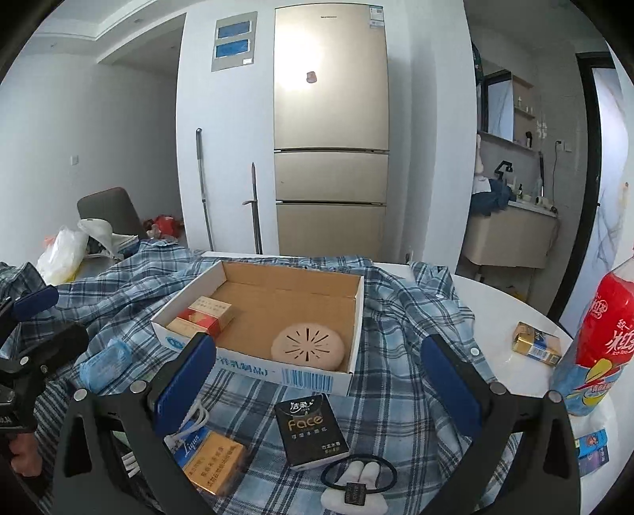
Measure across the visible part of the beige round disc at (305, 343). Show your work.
Actual size ≈ 8.1 cm
Endpoints: (274, 338), (345, 351)
Size in pixels = √((345 - 274)² + (351 - 338)²) = 72 px
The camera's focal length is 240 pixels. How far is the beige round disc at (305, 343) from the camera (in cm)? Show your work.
Distance = focal length · actual size / size in pixels = 240 · 8.1 / 72 = 27.0 cm
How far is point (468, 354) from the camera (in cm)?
22.5
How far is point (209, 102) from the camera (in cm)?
134.4
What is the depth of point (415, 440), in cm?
16.0
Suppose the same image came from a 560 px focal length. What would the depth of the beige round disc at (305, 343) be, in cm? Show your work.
Distance = focal length · actual size / size in pixels = 560 · 8.1 / 72 = 63.0 cm
